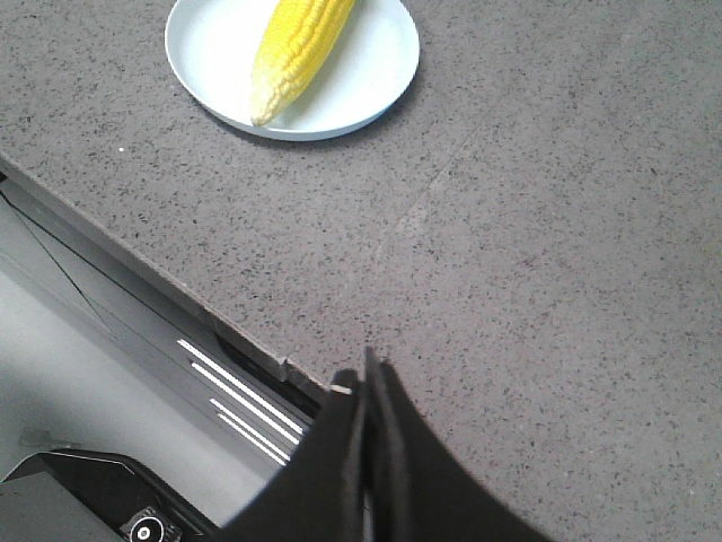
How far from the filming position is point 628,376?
1.084 ft

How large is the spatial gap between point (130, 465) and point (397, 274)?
85.8 centimetres

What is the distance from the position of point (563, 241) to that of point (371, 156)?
0.466 ft

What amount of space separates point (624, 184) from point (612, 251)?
6.0 centimetres

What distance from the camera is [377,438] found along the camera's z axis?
87 millimetres

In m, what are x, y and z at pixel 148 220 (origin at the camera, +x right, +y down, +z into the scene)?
(-0.130, -0.023, 0.346)

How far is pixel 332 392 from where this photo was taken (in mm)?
101

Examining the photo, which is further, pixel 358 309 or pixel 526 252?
pixel 526 252

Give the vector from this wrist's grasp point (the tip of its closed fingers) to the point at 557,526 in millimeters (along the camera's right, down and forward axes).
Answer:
(100, 105, 170)

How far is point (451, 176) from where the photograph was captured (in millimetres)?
388

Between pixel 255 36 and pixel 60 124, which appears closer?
pixel 60 124

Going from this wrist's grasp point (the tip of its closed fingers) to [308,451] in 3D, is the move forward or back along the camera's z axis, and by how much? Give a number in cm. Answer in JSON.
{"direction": "back", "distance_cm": 3.5}

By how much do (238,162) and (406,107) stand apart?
13.3cm

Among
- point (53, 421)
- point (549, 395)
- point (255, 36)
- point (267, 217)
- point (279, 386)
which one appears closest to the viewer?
point (549, 395)

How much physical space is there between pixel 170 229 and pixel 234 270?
0.159ft

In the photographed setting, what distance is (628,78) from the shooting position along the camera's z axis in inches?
17.96

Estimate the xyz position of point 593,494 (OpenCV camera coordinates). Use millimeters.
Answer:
(125, 125, 296)

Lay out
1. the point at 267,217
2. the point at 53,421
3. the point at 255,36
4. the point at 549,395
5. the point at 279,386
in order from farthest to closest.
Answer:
the point at 53,421 → the point at 255,36 → the point at 279,386 → the point at 267,217 → the point at 549,395

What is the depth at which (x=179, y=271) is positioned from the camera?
0.333m

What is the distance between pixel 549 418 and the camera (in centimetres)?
31.3

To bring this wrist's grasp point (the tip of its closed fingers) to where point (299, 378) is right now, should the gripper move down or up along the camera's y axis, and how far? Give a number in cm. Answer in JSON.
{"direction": "down", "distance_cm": 3.8}

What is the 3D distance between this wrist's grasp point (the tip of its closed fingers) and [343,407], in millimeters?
24

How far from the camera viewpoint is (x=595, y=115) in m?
0.432

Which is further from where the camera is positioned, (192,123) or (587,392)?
(192,123)

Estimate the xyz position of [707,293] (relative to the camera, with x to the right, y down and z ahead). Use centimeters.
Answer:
(22.8, 2.3, 36.5)

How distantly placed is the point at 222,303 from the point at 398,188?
14.1 centimetres

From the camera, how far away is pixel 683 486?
0.995 feet
